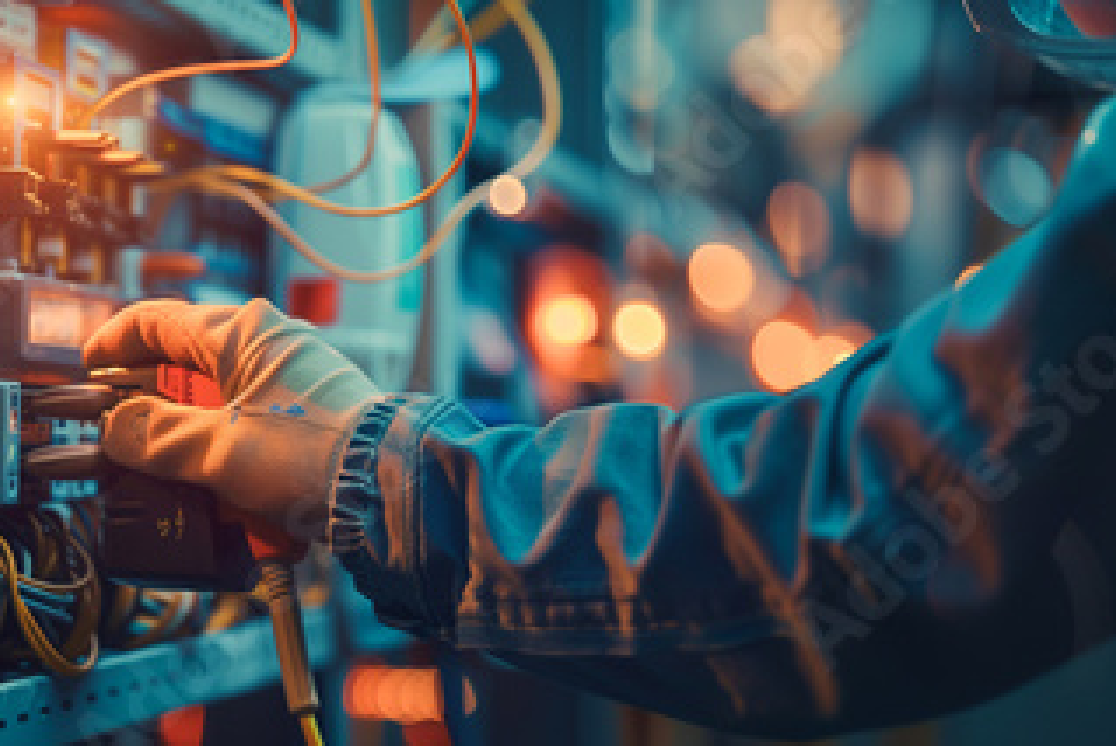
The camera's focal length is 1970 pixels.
Q1. How far off is the yellow wire at (33, 625) from whoever took this picture? (in centimetres)
A1. 111.2 centimetres.

Q2. Which is further off, pixel (383, 457) or pixel (1012, 537)?
A2. Pixel (383, 457).

Q3. Would pixel (683, 537) be more than 48 centimetres from the camera in this shot?
A3. Yes.

Q4. Give me the depth of the jacket cuff. (in centimetres)
A4. 101.2 centimetres.

Q5. Can you tell how far the tan work glove is from the camera? (in centimetres)
A5. 106.0 centimetres.

Q6. dist the tan work glove at (257, 411) to the yellow wire at (33, 625)? (in centimetres)
A6. 18.4 centimetres.

